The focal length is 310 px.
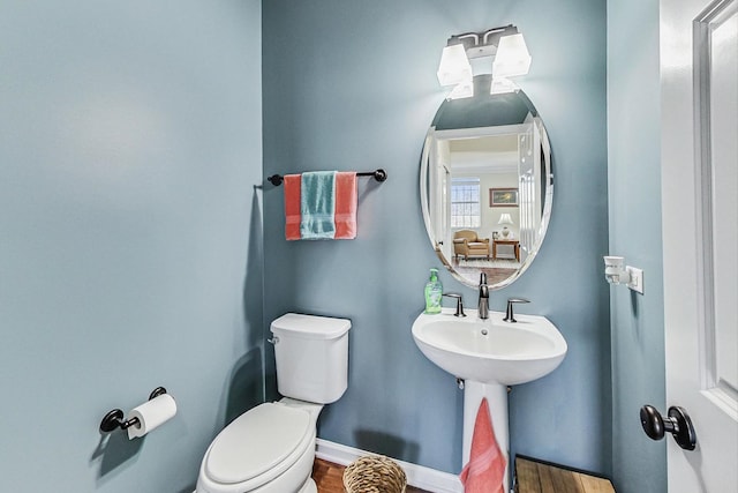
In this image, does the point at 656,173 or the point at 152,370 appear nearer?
the point at 656,173

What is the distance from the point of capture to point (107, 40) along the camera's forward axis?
1133mm

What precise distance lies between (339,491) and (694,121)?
74.2 inches

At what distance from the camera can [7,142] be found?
91 cm

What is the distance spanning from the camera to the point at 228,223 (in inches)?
64.9

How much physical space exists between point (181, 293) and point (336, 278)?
2.41 ft

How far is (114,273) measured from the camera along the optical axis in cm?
115

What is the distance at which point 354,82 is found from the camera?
1670 millimetres

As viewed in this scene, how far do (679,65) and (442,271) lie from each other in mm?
1077

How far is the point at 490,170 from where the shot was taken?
147 centimetres

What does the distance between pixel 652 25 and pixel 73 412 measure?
2.15m

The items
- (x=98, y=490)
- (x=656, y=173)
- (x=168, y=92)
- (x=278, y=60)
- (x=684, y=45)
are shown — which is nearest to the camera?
(x=684, y=45)

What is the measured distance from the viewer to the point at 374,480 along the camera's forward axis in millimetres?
1447

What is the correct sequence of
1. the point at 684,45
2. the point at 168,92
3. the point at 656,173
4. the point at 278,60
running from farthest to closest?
the point at 278,60 > the point at 168,92 > the point at 656,173 > the point at 684,45

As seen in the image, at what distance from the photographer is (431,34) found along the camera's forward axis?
151 centimetres

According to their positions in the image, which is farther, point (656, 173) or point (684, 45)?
point (656, 173)

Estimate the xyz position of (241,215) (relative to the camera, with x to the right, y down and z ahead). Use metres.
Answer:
(-0.70, -0.17, 1.73)

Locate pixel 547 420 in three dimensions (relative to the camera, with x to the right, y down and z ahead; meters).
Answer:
(0.78, 0.76, 1.38)

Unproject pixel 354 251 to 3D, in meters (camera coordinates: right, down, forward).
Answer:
(-0.08, 0.02, 1.69)

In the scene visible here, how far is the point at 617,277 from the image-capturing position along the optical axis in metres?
1.10

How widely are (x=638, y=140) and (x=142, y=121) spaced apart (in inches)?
70.5

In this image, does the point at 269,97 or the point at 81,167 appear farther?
the point at 269,97

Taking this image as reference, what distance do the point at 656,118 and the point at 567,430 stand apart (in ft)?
4.07
